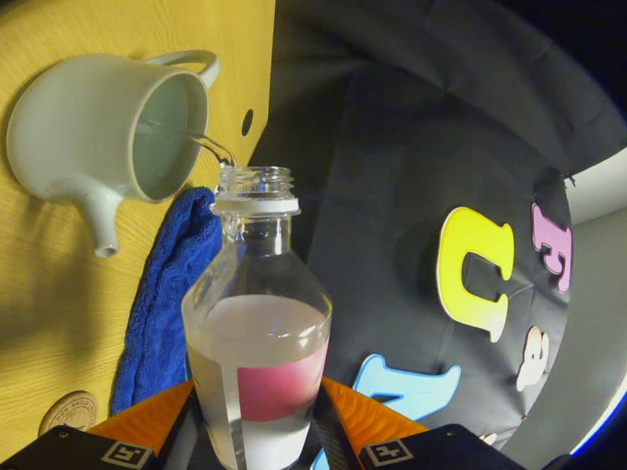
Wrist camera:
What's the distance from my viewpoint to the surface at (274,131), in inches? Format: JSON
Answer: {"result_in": 20.6}
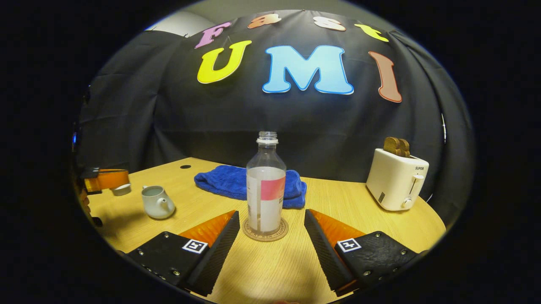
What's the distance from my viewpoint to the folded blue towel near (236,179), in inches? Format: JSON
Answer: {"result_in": 14.0}
